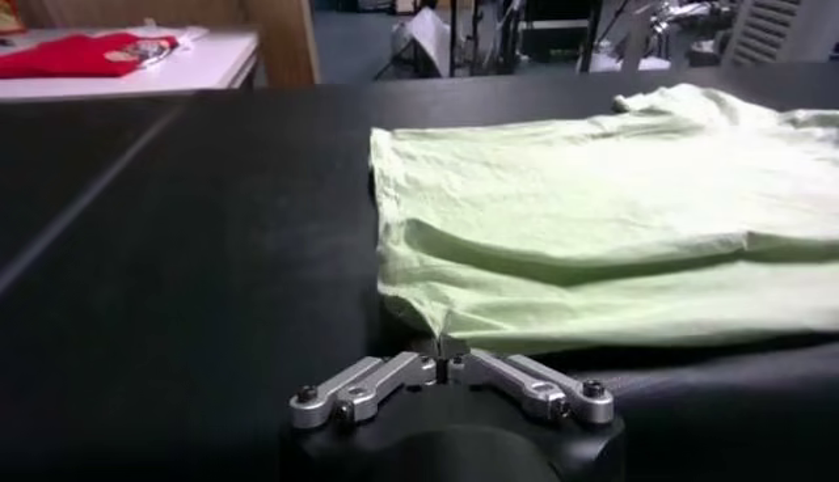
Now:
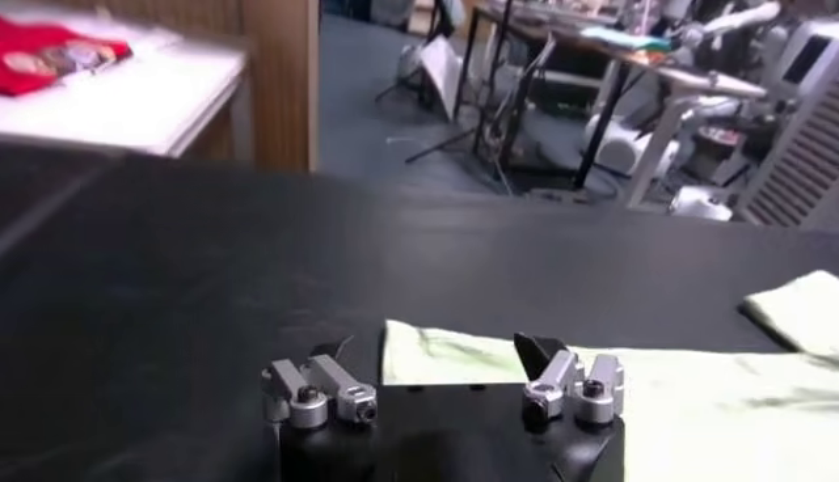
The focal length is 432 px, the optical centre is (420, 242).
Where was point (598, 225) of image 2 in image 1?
[519, 83]
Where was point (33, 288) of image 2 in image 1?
[180, 142]
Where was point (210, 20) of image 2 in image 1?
[222, 19]
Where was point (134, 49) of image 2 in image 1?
[179, 41]
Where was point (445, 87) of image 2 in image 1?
[436, 52]
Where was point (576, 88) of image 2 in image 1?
[565, 32]
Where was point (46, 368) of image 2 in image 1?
[201, 162]
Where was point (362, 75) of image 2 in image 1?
[359, 59]
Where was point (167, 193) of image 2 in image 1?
[232, 103]
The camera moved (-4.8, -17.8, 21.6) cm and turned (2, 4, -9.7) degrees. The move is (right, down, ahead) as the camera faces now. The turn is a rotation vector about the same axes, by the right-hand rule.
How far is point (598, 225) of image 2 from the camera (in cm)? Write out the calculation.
Match in image 1: (519, 83)
Lens distortion: small
With the camera's turn undone = (519, 83) rotated by (-2, -4, 9.7) degrees = (510, 118)
Parallax in y = 118 - 225 = -107 px
Pixels from centre = 118 - 242 = -124 px
Depth = (focal length * move down - pixels from centre * move ahead) / parallax = (432 * (-17.8) - (-124) * 21.6) / (-107) = (-7689.6 - (-2678.4)) / (-107) = -5011.2 / (-107) = 46.8 cm
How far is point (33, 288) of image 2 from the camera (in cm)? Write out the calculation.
Match in image 1: (180, 142)
Lens distortion: small
With the camera's turn undone = (180, 142) rotated by (-2, -4, 9.7) degrees = (162, 111)
Parallax in y = 111 - 288 = -177 px
Pixels from centre = 111 - 242 = -131 px
Depth = (focal length * move down - pixels from centre * move ahead) / parallax = (432 * (-17.8) - (-131) * 21.6) / (-177) = (-7689.6 - (-2829.6)) / (-177) = -4860 / (-177) = 27.5 cm
